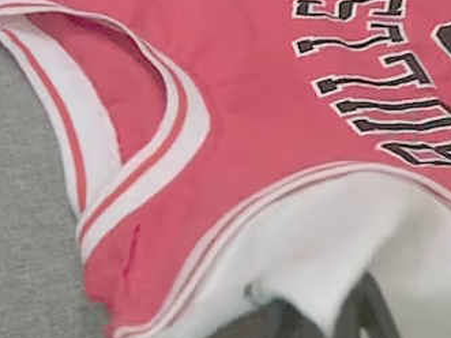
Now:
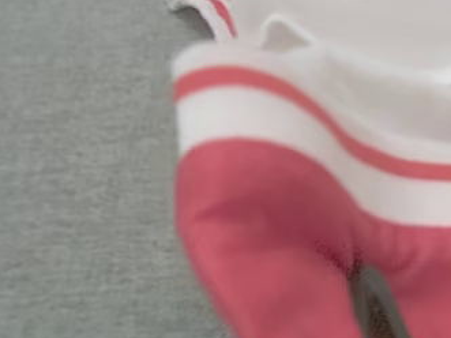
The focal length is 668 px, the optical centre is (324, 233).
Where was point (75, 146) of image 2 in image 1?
out of view
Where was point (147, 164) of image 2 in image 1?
out of view
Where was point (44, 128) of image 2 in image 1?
out of view
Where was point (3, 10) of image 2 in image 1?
out of view
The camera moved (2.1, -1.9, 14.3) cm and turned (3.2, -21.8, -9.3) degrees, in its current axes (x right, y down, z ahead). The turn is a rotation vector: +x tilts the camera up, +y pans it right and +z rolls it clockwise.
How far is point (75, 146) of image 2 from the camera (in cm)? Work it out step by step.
In image 1: out of view, so can't triangulate
Depth ≈ 14.8 cm
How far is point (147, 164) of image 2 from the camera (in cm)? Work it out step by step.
In image 1: out of view, so can't triangulate
Depth ≈ 14.4 cm
